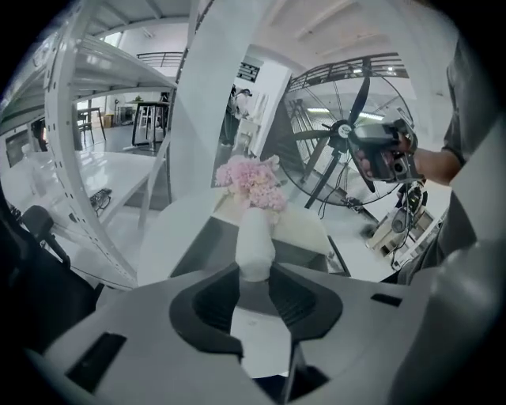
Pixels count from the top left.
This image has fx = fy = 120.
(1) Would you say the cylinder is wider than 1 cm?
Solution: Yes.
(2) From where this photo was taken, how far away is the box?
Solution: 20.8 cm.
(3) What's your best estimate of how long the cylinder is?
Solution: 7.6 cm.
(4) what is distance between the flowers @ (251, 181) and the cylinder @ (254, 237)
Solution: 12.3 cm.
